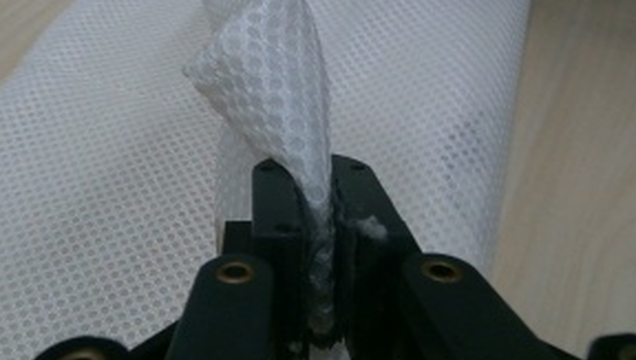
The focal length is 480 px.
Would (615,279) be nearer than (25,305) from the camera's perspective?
No

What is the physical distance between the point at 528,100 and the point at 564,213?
0.063m

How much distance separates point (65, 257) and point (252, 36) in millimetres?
120

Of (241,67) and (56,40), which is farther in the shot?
(56,40)

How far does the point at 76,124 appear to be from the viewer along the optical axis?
0.205 meters

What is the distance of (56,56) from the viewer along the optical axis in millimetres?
227

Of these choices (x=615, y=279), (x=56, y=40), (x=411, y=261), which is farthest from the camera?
(x=56, y=40)

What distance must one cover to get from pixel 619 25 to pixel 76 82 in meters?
0.299

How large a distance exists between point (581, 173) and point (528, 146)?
0.023 m

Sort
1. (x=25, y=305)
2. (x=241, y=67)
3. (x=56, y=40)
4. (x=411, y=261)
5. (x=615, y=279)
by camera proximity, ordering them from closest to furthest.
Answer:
(x=411, y=261), (x=241, y=67), (x=25, y=305), (x=615, y=279), (x=56, y=40)

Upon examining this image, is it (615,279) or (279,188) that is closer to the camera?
(279,188)

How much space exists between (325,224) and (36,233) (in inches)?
5.36

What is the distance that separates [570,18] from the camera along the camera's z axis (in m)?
0.287

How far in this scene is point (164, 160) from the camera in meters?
0.200

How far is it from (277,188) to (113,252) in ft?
0.367

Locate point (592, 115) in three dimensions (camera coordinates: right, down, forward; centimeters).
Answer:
(13.0, -3.1, 23.9)

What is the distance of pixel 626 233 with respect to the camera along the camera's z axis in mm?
202

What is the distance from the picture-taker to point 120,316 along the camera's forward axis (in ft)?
0.530

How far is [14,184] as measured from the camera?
185mm

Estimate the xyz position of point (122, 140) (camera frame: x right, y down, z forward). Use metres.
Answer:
(-0.086, -0.017, 0.203)

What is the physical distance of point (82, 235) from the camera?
17.7cm

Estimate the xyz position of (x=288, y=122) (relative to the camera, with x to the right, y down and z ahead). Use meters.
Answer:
(-0.006, -0.012, 0.099)

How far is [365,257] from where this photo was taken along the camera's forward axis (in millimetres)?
79
